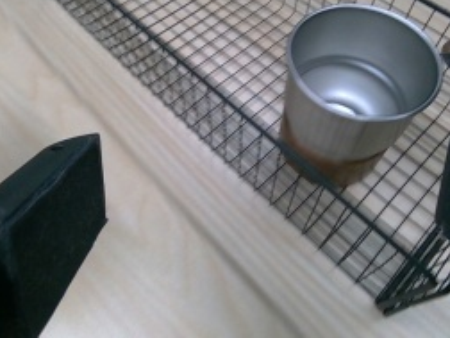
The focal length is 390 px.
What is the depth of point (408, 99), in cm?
21.9
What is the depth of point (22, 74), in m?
0.302
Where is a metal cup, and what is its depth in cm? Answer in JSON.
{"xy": [365, 65], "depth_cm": 23.8}
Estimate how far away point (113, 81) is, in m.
0.298
